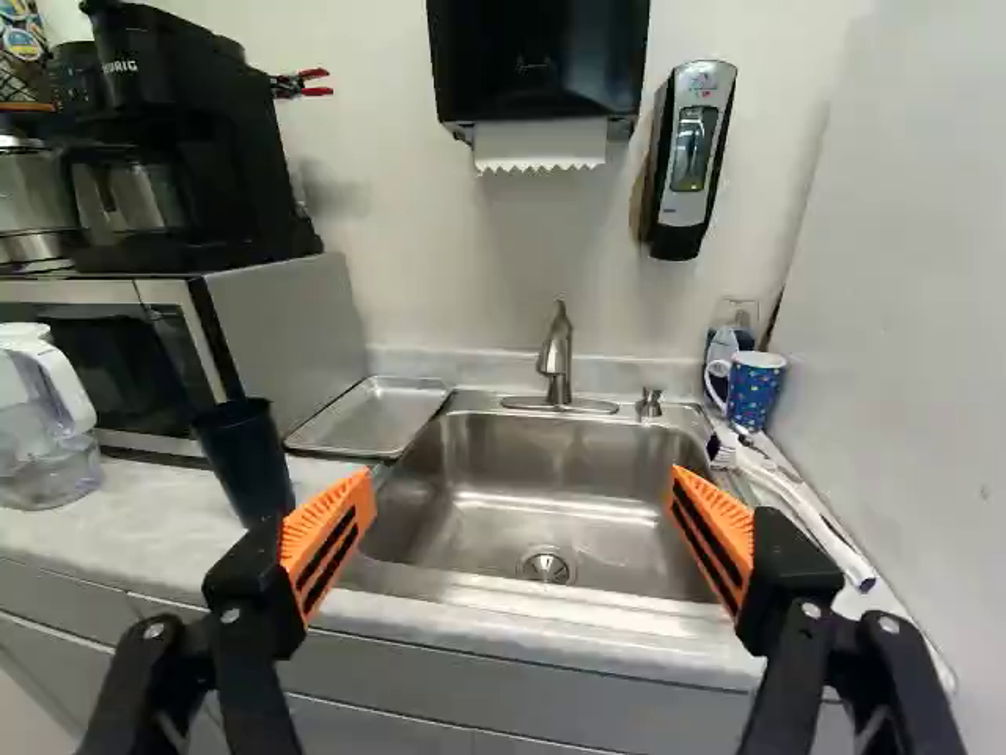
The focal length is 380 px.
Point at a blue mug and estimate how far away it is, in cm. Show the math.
Position in the image: (760, 395)
Opposite edges: (726, 416), (755, 353)
Size in the image = √((755 - 726)² + (416 - 353)²) = 69 px
True size ≈ 13.2 cm
Distance from the camera = focal length · true size / size in the image = 380 · 13.2 / 69 = 72.7 cm
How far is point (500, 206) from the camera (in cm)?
79.4
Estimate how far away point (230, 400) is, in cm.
56.2
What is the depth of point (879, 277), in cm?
47.9
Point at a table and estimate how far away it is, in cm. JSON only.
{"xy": [140, 521], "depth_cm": 53.2}
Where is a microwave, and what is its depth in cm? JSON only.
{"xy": [290, 337], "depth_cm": 67.4}
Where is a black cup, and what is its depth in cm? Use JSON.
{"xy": [249, 458], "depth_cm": 47.3}
